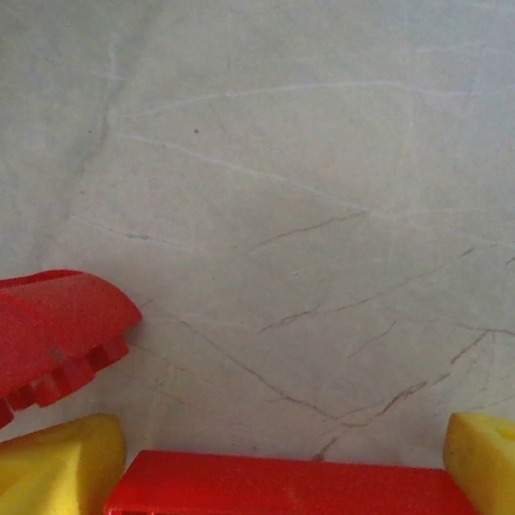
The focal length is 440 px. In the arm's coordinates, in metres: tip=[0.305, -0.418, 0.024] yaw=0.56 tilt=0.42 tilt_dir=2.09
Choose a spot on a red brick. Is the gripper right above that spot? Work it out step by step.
Red brick: pixel (291, 499)
Where the gripper would land: (282, 438)
Error right in the picture ≈ 0.001 m
Error up in the picture ≈ -0.003 m
Picture right, in the arm's axes = (cos(yaw), sin(yaw)) = (cos(0.56), sin(0.56)) = (0.847, 0.531)
Picture up, in the arm's axes = (-sin(yaw), cos(yaw)) = (-0.531, 0.847)
Move = error right × picture right + error up × picture up = 0.001 × (0.847, 0.531) + (-0.003) × (-0.531, 0.847) = (0.002, -0.002) m
Target = tip + move = (0.305, -0.418) + (0.002, -0.002) = (0.307, -0.420) m
Distance to move = √(0.002² + (-0.002)²) = 0.003 m
Lined up (within 0.02 m)? 0.003 < 0.02, so yes
